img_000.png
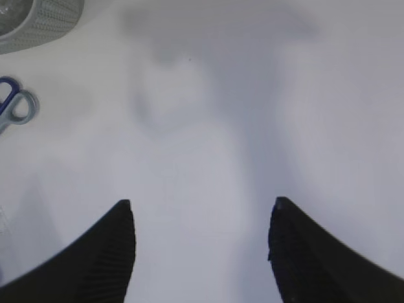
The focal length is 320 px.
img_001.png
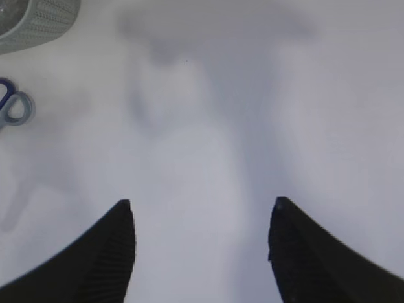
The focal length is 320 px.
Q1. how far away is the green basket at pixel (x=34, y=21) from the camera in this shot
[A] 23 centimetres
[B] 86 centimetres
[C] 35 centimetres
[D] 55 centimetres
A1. [A]

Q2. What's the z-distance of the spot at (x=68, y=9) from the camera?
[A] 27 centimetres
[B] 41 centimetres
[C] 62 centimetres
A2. [A]

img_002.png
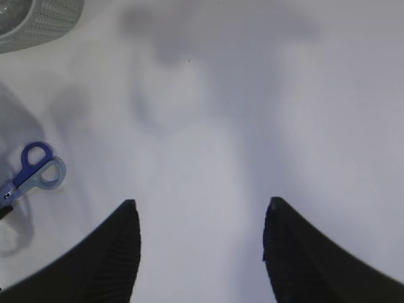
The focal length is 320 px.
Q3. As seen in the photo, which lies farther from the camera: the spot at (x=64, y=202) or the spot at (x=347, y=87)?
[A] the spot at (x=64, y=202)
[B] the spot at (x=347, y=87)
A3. [A]

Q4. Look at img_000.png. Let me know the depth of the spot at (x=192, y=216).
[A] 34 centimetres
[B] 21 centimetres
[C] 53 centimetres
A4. [A]

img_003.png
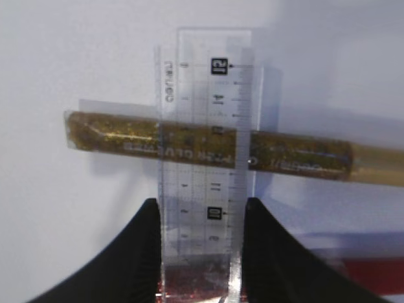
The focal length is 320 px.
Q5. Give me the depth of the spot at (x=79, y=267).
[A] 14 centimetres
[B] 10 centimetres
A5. [A]

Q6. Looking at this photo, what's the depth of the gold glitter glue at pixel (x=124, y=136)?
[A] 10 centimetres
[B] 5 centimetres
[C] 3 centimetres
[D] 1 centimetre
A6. [A]

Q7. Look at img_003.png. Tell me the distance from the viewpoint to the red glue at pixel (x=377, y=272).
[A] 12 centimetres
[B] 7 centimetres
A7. [A]

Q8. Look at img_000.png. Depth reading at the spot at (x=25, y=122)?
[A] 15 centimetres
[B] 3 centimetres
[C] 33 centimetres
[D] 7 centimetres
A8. [C]

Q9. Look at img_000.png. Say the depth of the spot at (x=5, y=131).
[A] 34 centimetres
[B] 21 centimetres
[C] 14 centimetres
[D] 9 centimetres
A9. [A]

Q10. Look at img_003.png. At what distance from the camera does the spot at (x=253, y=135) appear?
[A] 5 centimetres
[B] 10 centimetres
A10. [B]

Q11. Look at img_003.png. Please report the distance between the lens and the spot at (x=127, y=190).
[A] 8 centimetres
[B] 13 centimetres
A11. [B]

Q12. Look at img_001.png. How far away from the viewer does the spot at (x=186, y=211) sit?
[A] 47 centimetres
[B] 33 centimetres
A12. [B]

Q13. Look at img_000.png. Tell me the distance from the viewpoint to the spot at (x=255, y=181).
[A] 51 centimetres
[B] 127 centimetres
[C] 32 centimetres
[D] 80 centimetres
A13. [C]

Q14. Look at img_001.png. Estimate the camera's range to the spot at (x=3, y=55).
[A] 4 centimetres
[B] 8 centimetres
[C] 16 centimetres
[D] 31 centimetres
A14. [D]

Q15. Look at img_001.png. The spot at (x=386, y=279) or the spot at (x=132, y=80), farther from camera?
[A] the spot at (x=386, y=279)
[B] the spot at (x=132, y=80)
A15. [B]

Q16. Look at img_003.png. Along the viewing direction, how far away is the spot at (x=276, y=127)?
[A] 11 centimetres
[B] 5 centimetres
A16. [A]

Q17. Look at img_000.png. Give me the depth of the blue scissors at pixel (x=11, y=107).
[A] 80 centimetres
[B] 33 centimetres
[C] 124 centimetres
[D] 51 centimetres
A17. [B]

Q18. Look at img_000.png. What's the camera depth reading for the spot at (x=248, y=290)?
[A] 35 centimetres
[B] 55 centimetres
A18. [A]

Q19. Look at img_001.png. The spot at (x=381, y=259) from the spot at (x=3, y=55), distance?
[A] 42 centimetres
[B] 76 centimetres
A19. [A]

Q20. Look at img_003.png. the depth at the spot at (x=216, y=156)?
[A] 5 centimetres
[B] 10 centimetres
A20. [B]

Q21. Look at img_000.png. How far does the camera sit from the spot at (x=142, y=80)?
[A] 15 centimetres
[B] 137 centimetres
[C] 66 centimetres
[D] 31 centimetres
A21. [D]

